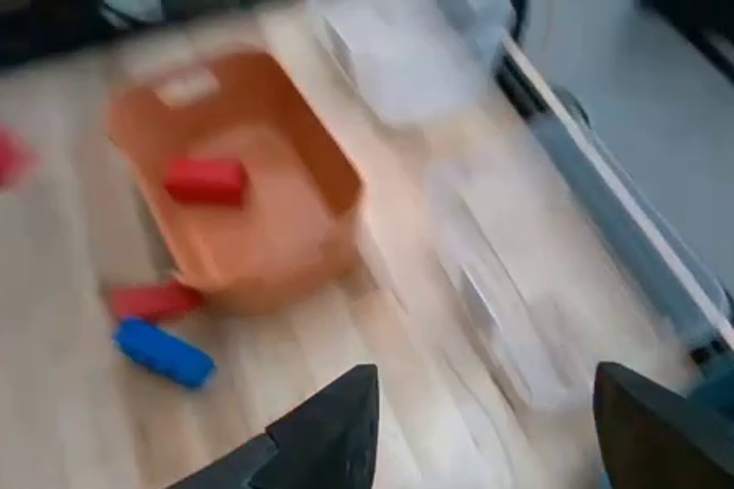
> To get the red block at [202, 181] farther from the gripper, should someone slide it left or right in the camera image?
Left
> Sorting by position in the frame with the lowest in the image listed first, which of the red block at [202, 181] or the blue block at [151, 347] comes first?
The blue block
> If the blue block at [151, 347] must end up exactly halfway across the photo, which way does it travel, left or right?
Right
